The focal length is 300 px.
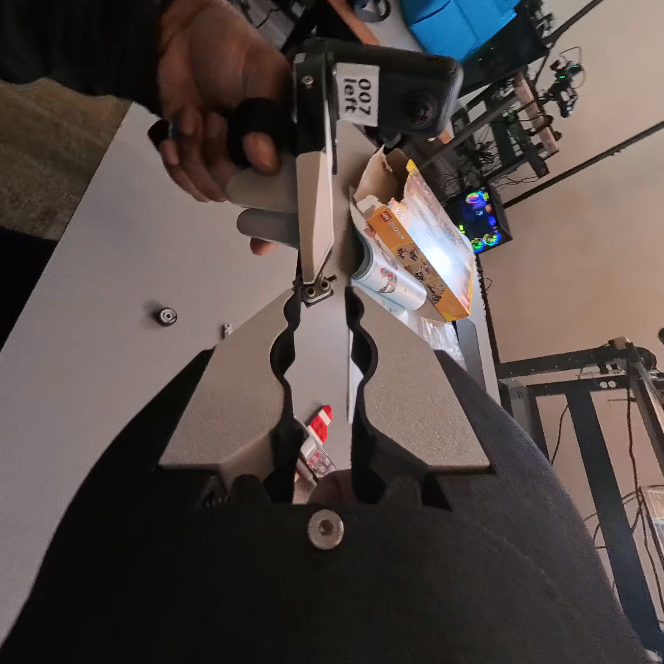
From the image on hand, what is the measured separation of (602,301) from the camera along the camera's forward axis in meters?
2.29

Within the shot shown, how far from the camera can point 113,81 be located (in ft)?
0.56

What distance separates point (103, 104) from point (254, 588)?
1.48 meters

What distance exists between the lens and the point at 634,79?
8.148ft

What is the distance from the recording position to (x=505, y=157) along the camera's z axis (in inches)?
103.69

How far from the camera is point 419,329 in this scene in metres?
0.52

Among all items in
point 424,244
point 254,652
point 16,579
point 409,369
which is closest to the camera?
point 254,652

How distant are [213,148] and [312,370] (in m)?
0.23

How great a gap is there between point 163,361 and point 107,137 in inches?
46.71

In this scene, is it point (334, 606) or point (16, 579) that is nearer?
point (334, 606)

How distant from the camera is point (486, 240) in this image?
2.47 m

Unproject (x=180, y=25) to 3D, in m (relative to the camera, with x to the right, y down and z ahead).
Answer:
(-0.085, -0.172, 0.162)

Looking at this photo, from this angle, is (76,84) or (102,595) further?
(76,84)

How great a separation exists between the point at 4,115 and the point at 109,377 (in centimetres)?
115.8

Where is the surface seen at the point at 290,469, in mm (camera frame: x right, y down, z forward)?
(-38, 123, 279)

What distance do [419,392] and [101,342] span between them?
22.9 cm

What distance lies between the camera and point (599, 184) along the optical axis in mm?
2495

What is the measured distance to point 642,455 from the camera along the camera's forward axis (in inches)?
74.29

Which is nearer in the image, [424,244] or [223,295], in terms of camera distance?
[223,295]

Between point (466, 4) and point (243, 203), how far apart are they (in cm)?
140.3

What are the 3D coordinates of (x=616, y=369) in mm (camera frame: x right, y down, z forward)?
(1219, 155, 1338)

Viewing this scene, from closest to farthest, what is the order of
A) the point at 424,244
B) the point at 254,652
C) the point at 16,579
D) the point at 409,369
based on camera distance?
the point at 254,652 < the point at 409,369 < the point at 16,579 < the point at 424,244

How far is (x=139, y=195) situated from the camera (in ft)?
0.85
